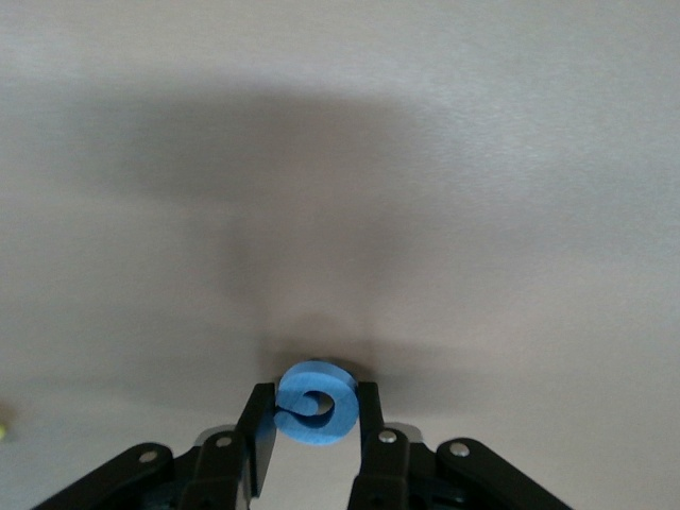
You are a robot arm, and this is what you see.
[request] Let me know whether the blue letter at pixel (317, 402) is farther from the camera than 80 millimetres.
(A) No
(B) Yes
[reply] B
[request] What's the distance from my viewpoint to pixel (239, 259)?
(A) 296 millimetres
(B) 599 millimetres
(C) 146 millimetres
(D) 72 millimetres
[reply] C
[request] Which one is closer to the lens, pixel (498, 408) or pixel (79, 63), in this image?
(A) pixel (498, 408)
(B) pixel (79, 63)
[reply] B
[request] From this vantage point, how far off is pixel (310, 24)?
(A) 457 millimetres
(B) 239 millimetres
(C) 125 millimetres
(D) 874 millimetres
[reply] C
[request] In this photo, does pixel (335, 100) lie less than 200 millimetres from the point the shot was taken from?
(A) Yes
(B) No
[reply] A
